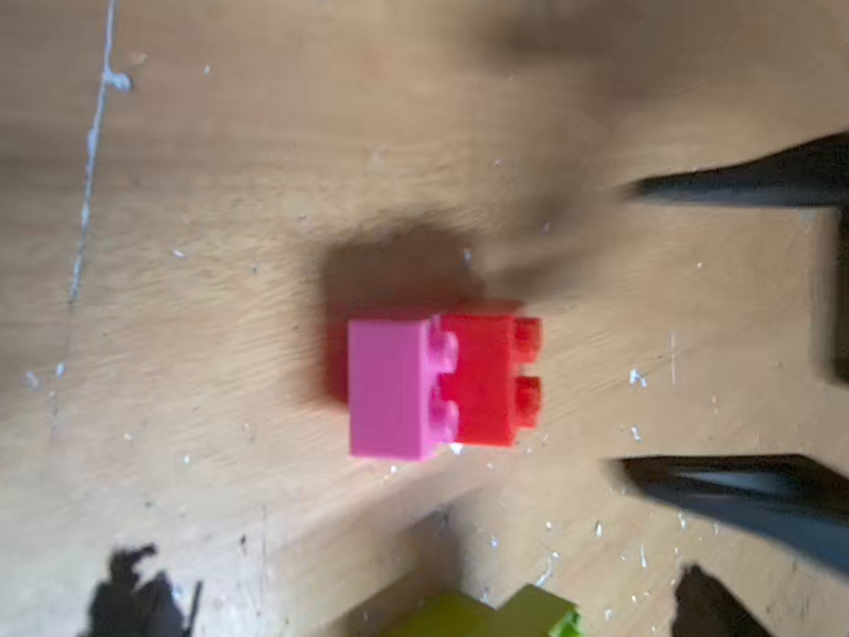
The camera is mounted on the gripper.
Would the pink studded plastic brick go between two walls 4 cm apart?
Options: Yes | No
Yes
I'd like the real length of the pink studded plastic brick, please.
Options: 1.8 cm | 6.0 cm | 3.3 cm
3.3 cm
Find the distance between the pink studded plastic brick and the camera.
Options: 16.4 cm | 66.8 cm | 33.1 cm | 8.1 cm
16.4 cm
